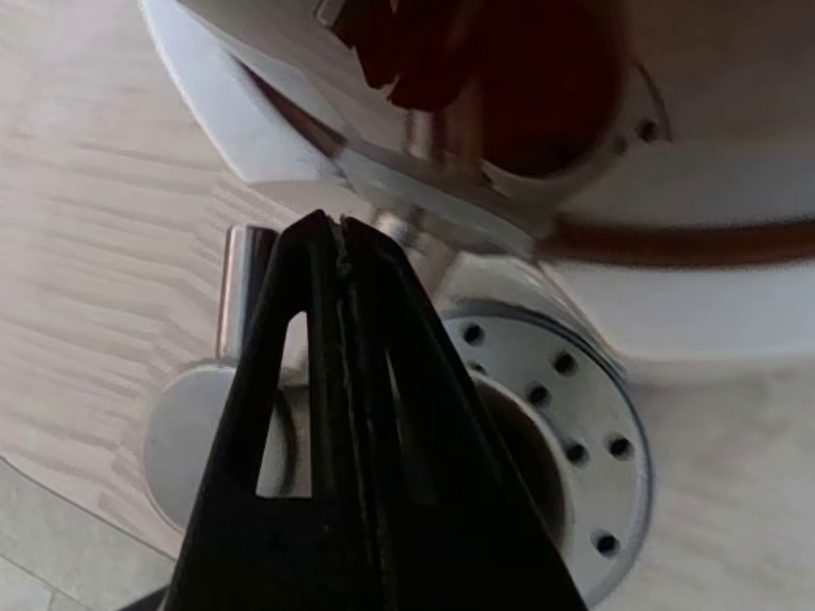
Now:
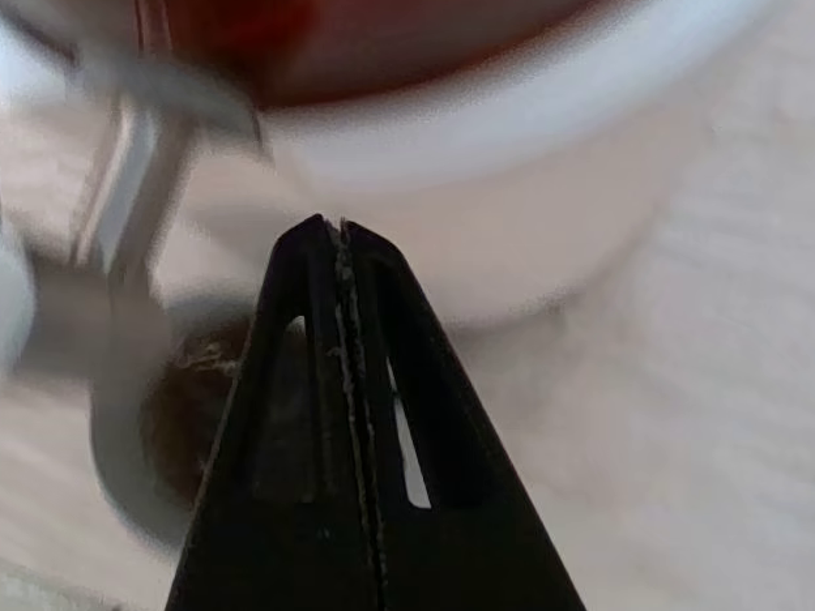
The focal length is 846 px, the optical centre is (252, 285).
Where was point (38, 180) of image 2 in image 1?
[206, 155]
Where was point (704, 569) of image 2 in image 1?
out of view
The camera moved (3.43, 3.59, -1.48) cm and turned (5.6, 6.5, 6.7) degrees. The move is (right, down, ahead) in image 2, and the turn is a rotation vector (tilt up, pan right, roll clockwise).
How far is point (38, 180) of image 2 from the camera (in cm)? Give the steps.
In image 1: (206, 155)
Lens distortion: small
Corrected for the turn = (206, 155) rotated by (-5.6, -6.5, -6.7) degrees = (100, 249)
Parallax in y = 249 - 180 = 69 px
Pixels from centre = 249 - 285 = -36 px
Depth = (focal length * move down - pixels from centre * move ahead) / parallax = (846 * 3.59 - (-36) * (-1.48)) / 69 = (3037.14 - 53.28) / 69 = 2983.86 / 69 = 43.2 cm
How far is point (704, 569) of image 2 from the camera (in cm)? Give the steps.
In image 1: out of view, so can't triangulate
Estimated depth: about 31.5 cm
